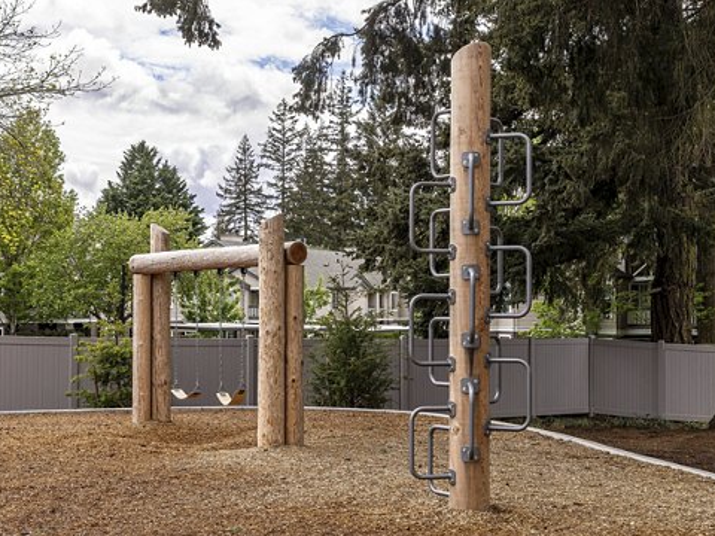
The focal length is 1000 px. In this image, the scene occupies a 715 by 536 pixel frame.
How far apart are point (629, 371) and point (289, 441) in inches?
433

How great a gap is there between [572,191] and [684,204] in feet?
9.80

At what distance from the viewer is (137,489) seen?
23.4 feet

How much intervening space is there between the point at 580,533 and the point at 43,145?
27387 mm

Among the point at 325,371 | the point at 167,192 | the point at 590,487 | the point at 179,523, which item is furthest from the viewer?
the point at 167,192

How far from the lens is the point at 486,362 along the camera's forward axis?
6314 millimetres

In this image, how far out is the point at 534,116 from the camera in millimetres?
15951

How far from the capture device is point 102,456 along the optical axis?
8795mm

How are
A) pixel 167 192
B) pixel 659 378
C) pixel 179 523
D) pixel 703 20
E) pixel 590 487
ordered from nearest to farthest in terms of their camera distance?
pixel 179 523 < pixel 590 487 < pixel 703 20 < pixel 659 378 < pixel 167 192

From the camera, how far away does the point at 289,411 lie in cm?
932

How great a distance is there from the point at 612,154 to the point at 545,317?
15.5m

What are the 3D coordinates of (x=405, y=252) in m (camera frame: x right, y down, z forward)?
(0.80, -0.26, 16.45)

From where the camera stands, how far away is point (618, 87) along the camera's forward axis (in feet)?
38.2

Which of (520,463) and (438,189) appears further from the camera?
(438,189)

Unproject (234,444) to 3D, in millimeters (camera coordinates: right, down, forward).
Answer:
(-1195, 1718, 9792)

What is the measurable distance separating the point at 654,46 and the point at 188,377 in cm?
907

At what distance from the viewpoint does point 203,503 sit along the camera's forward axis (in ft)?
21.5

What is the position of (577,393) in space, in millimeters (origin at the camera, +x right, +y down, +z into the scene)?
(4134, 2369, 18722)

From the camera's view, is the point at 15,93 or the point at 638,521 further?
the point at 15,93

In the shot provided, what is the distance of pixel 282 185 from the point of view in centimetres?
5917

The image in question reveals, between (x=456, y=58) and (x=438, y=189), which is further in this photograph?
(x=438, y=189)

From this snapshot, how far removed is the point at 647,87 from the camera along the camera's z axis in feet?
37.0

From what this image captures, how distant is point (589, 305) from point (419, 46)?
8.16m
